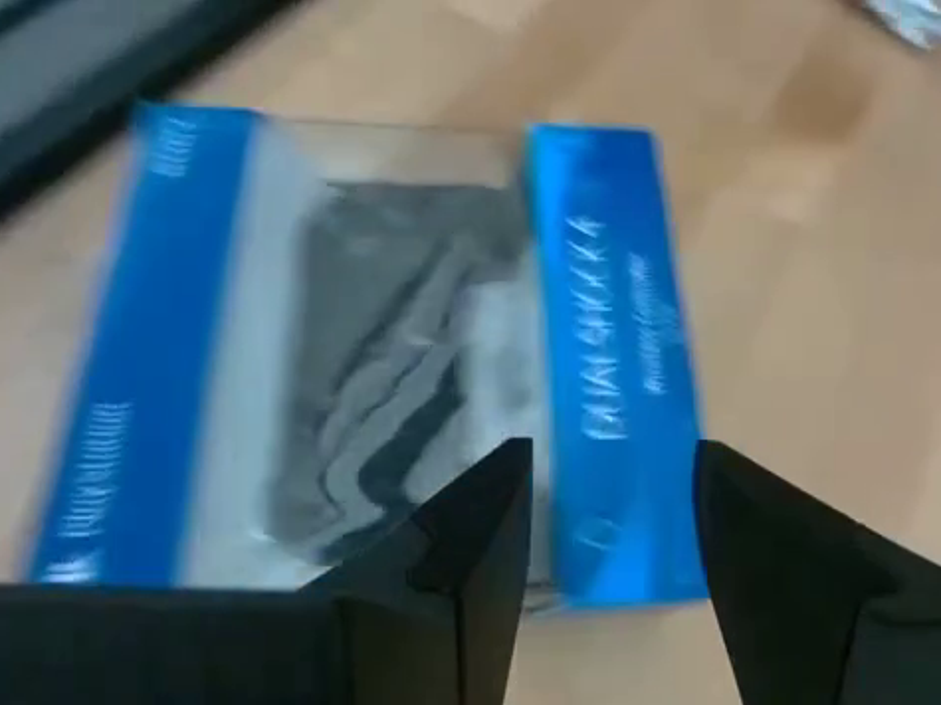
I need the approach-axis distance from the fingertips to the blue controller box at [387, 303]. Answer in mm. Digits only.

117

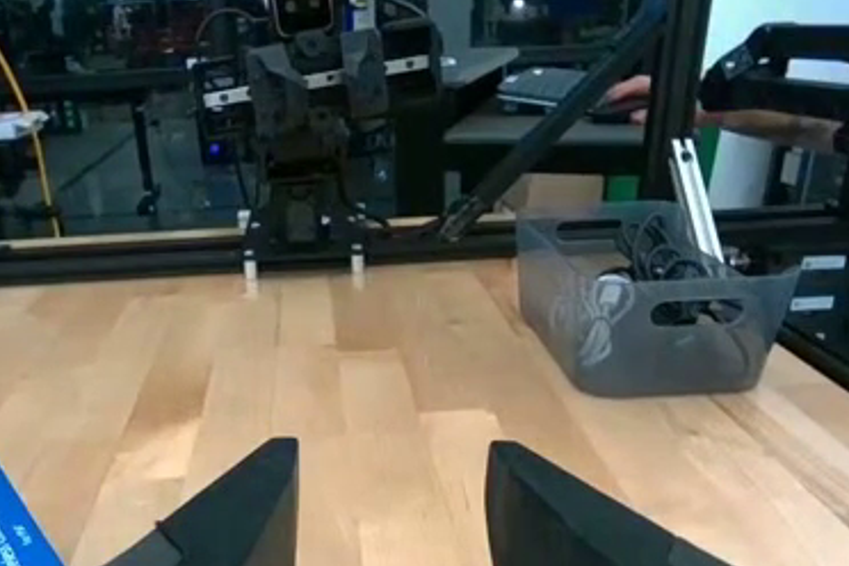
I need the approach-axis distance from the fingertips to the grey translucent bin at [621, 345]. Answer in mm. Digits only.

341

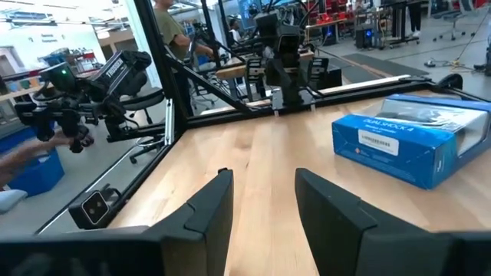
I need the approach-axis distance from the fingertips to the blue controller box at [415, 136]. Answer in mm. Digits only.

226

